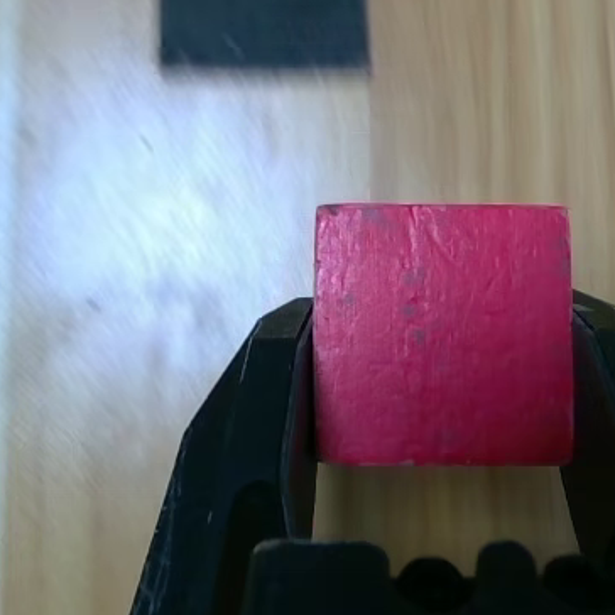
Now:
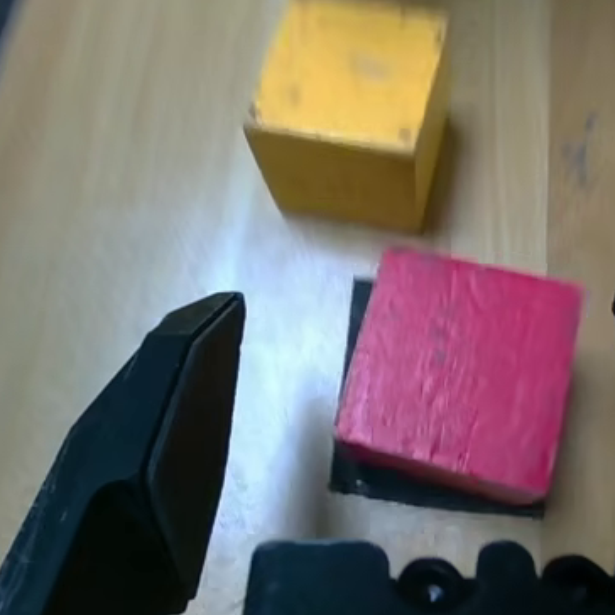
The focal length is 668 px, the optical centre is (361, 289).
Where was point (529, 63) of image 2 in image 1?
out of view
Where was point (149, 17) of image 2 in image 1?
out of view
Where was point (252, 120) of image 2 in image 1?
out of view
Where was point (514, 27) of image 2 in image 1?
out of view
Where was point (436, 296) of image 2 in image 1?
moved
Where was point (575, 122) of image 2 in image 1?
out of view
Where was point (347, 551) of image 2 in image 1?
on the gripper
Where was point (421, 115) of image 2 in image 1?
out of view
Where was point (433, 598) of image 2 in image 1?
on the gripper
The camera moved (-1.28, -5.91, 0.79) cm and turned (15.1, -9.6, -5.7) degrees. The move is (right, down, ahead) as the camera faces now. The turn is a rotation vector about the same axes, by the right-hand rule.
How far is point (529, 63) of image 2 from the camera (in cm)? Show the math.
Same point in image 1: out of view, so can't triangulate
Depth ≈ 19.5 cm
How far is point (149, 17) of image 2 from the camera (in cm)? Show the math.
Same point in image 1: out of view, so can't triangulate
Depth ≈ 21.4 cm
